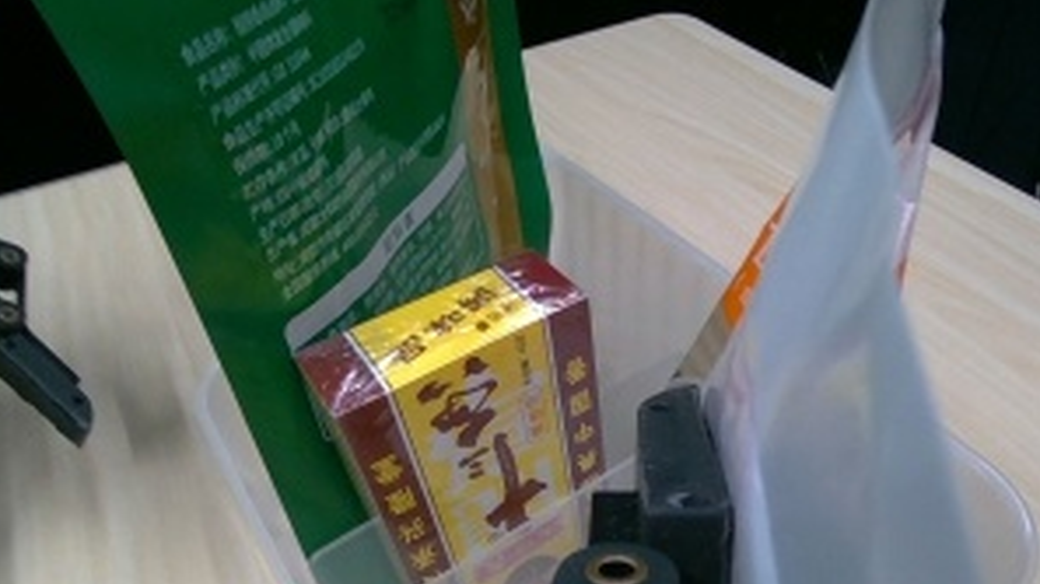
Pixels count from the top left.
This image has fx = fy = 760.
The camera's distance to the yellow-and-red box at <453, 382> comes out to 0.151 meters.
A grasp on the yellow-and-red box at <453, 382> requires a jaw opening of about 0.057 meters.
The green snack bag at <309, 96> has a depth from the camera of 0.132 meters.
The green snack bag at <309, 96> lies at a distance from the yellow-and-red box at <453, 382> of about 0.057 meters.
